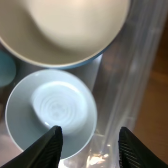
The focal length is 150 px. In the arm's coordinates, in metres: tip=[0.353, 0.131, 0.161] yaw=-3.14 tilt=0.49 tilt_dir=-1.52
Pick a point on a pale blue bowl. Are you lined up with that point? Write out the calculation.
Pale blue bowl: pixel (51, 109)
Spot straight below the gripper: (91, 113)
Gap right in the picture ≈ -0.066 m
Gap up in the picture ≈ 0.000 m
Picture right, in the arm's axes = (cos(yaw), sin(yaw)) = (cos(-3.14), sin(-3.14)) = (-1.000, -0.002)
Picture up, in the arm's axes = (-sin(yaw), cos(yaw)) = (0.002, -1.000)
Move = gap right × picture right + gap up × picture up = -0.066 × (-1.000, -0.002) + 0.000 × (0.002, -1.000) = (0.066, 0.000) m
Goal = tip + move = (0.353, 0.131) + (0.066, 0.000) = (0.419, 0.131) m
Length of the move = √(0.066² + 0.000²) = 0.066 m
Lined up (within 0.02 m)? 0.066 ≥ 0.02, so no
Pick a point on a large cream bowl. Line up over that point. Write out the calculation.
Large cream bowl: pixel (57, 28)
Spot straight below the gripper: (91, 113)
Gap right in the picture ≈ -0.055 m
Gap up in the picture ≈ 0.130 m
Picture right, in the arm's axes = (cos(yaw), sin(yaw)) = (cos(-3.14), sin(-3.14)) = (-1.000, -0.002)
Picture up, in the arm's axes = (-sin(yaw), cos(yaw)) = (0.002, -1.000)
Move = gap right × picture right + gap up × picture up = -0.055 × (-1.000, -0.002) + 0.130 × (0.002, -1.000) = (0.055, -0.130) m
Goal = tip + move = (0.353, 0.131) + (0.055, -0.130) = (0.408, 0.001) m
Length of the move = √(0.055² + (-0.130)²) = 0.141 m
Lined up before the move (within 0.02 m)? 0.141 ≥ 0.02, so no
